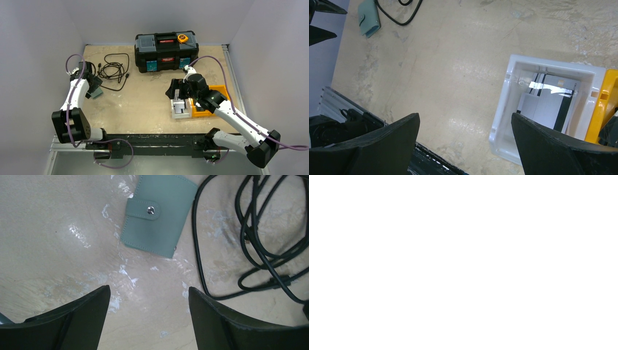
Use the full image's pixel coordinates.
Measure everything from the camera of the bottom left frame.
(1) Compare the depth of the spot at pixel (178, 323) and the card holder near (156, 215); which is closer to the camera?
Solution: card holder near (156, 215)
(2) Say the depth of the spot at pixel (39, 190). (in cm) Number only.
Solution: 19.6
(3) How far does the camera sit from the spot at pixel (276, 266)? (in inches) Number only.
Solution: 10.4
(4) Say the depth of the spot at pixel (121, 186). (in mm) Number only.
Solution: 204
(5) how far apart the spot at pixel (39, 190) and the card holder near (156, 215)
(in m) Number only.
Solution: 0.152
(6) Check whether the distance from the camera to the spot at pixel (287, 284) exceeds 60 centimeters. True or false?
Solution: False.
